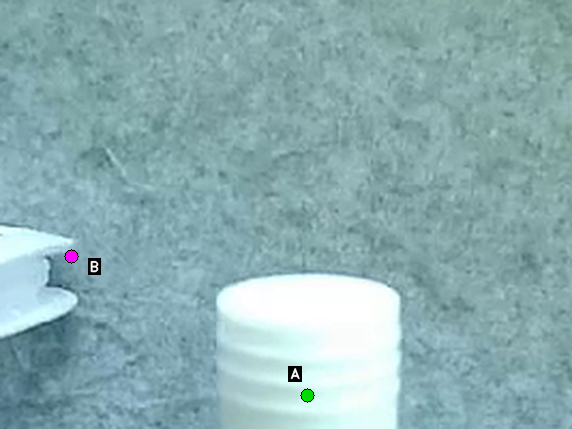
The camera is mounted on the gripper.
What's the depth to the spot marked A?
11.0 centimetres
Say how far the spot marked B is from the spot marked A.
17.4 centimetres
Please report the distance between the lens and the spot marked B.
27.3 centimetres
